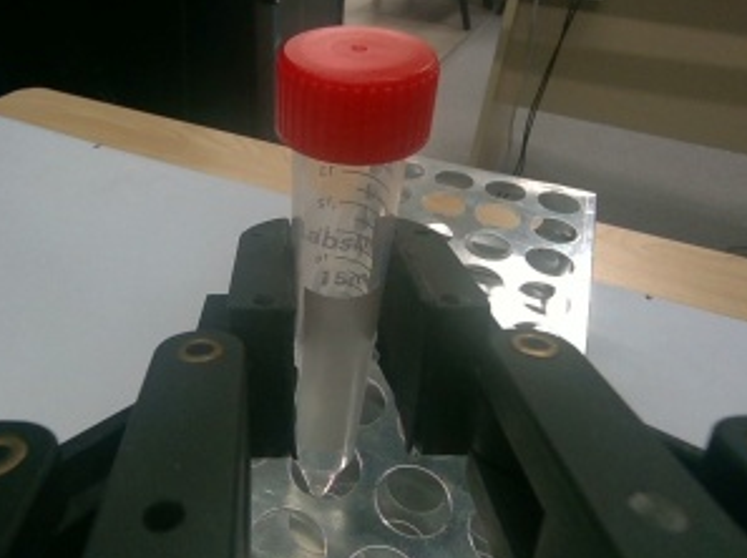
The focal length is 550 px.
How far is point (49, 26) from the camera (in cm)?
115.3
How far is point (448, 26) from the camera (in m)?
3.22
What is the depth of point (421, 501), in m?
0.14
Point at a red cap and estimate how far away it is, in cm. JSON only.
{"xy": [358, 71], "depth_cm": 6.2}
